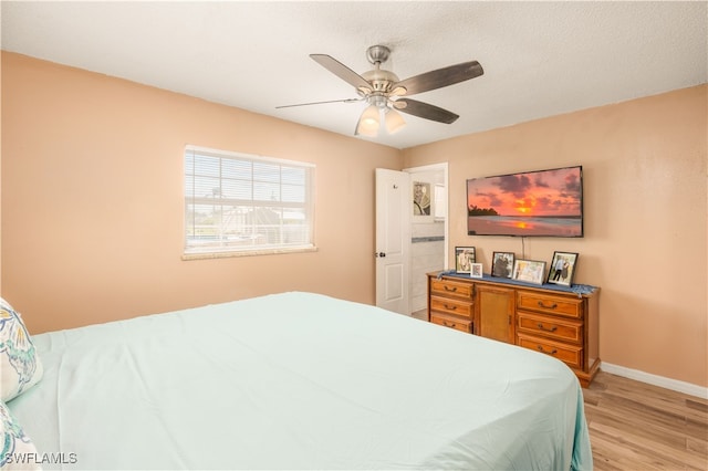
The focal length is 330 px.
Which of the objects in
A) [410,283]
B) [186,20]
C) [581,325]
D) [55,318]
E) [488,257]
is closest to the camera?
[186,20]

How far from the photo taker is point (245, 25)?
1.87m

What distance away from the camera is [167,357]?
55.0 inches

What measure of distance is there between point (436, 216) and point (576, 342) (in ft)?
9.77

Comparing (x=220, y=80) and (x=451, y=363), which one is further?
(x=220, y=80)

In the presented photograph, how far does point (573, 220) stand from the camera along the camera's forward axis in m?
3.16

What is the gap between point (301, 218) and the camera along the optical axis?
12.2 ft

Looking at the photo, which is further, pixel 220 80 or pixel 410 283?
pixel 410 283

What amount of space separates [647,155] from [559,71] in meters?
1.23

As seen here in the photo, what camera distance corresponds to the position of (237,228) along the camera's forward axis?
10.7ft

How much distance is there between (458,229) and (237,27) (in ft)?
10.4

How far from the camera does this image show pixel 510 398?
1.09m

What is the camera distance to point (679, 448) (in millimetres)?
1995

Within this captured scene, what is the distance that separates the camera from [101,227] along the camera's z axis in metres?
2.47

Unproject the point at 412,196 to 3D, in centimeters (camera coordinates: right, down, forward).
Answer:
(84, -57, 479)

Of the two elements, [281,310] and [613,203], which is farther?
[613,203]

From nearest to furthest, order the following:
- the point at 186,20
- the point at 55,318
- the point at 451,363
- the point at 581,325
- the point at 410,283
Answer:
1. the point at 451,363
2. the point at 186,20
3. the point at 55,318
4. the point at 581,325
5. the point at 410,283

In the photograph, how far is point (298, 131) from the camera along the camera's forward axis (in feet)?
11.8

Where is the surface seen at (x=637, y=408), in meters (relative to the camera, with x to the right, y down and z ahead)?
(2.09, 1.27, 2.44)

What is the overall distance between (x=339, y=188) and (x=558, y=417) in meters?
3.20

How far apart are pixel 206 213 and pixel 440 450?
9.26 ft

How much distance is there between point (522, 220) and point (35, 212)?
4.12 metres

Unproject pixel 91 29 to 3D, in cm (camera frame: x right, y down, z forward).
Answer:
(-152, -119, 191)
